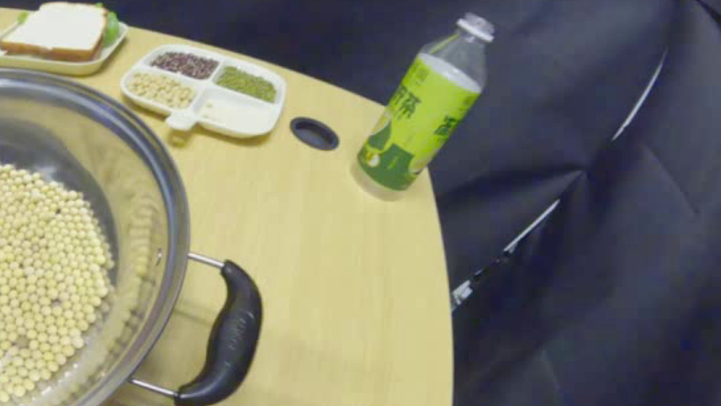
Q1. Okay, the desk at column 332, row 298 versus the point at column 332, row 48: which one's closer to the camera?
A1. desk at column 332, row 298

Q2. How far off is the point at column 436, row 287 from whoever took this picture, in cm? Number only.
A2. 36.1

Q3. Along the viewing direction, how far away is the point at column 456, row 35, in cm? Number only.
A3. 32.7

